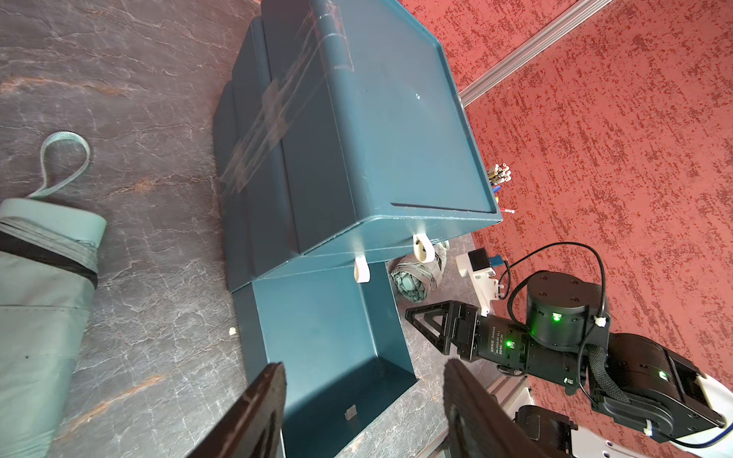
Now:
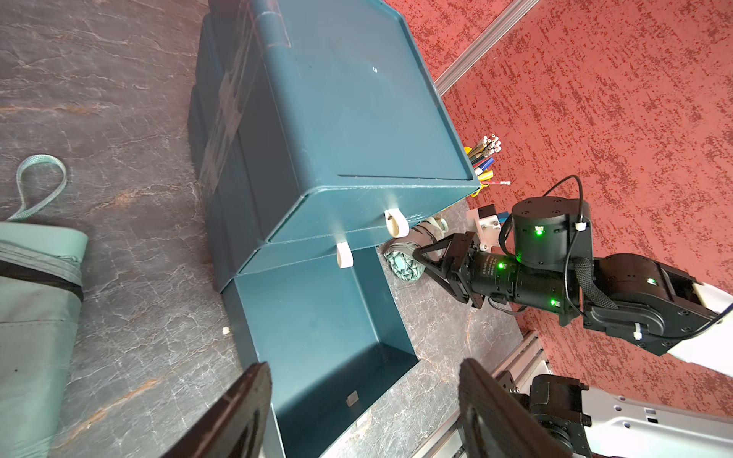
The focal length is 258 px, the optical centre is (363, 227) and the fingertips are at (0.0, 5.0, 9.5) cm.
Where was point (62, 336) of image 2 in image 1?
[74, 324]
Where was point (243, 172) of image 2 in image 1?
[282, 181]
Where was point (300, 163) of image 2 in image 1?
[358, 188]
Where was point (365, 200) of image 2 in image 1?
[402, 226]
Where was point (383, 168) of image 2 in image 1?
[426, 197]
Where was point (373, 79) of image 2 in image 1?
[417, 108]
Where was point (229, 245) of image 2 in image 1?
[251, 248]
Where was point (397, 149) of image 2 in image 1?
[435, 180]
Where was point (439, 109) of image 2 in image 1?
[469, 141]
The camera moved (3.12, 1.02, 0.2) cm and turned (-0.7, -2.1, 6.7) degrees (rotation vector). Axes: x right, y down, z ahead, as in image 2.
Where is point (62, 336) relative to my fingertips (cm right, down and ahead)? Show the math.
Same point in image 1: (74, 324)
Lens distortion: small
Without the rotation = (74, 324) rotated by (0.7, 2.1, -6.7) degrees = (108, 348)
Parallax in x = 108 − 62 = 46 px
Pixels from centre = 108 − 363 = -255 px
Depth = (focal length × move right − pixels from centre × move ahead) ÷ parallax = (258 × 3.12 − (-255) × 0.2) ÷ 46 = (804.96 − (-51)) ÷ 46 = 855.96 ÷ 46 = 18.6 cm
Right of the camera ≈ -21.9 cm
Down from the camera ≈ 7.4 cm
From the fingertips = (right, down, depth) − fingertips = (-21.9, 7.4, 18.6) − (0.0, 5.0, 9.5) = (-21.9, 2.4, 9.1) cm
Would the fingertips close on that exact spot? no
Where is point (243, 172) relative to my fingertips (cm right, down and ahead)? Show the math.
Same point in image 1: (282, 181)
Lens distortion: small
Without the rotation = (282, 181) rotated by (0.7, 2.1, -6.7) degrees = (287, 187)
Parallax in x = 287 − 243 = 44 px
Pixels from centre = 287 − 363 = -76 px
Depth = (focal length × move right − pixels from centre × move ahead) ÷ parallax = (258 × 3.12 − (-76) × 0.2) ÷ 44 = (804.96 − (-15.2)) ÷ 44 = 820.16 ÷ 44 = 18.6 cm
Right of the camera ≈ -8.7 cm
Down from the camera ≈ -3.7 cm
From the fingertips = (right, down, depth) − fingertips = (-8.7, -3.7, 18.6) − (0.0, 5.0, 9.5) = (-8.7, -8.7, 9.1) cm
Would the fingertips close on that exact spot? no
